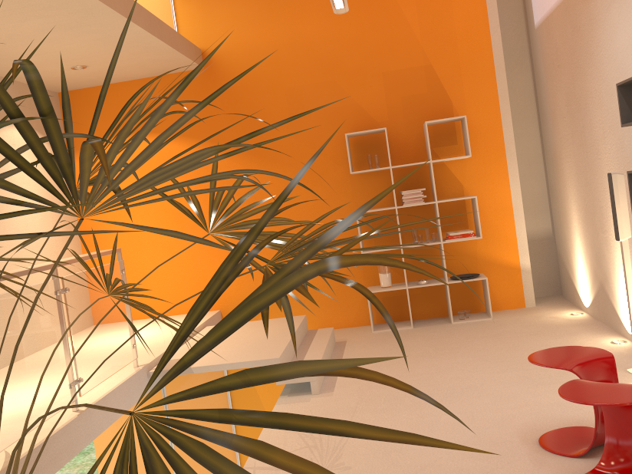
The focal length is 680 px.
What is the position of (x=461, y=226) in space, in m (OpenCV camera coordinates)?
(1.50, -0.11, 7.05)

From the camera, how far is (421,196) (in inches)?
264

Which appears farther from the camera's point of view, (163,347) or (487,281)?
(487,281)

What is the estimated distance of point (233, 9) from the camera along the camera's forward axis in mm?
7117

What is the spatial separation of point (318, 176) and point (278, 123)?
5.70 m

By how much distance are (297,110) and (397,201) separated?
1.42 metres

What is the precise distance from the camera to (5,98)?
1.19 meters

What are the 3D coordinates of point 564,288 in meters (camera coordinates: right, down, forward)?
(2.59, 0.54, 7.15)

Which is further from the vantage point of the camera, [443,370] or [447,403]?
[443,370]

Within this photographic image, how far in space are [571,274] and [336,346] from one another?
2453 millimetres

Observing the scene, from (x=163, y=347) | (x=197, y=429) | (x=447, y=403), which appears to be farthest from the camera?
(x=163, y=347)

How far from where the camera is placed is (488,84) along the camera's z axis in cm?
691

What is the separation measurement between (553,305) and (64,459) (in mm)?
4994

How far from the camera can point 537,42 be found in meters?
6.85

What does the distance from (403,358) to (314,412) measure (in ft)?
4.34

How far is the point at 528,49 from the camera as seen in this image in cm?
732

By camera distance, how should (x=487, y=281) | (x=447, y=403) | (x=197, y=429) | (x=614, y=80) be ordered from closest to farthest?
(x=197, y=429)
(x=447, y=403)
(x=614, y=80)
(x=487, y=281)

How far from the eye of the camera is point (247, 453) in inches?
38.6

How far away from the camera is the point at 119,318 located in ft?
15.8

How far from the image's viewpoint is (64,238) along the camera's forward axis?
7127mm

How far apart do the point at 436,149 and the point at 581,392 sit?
4367 millimetres

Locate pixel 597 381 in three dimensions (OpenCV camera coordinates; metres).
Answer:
(1.36, 0.70, 3.34)

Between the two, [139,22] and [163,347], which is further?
[163,347]
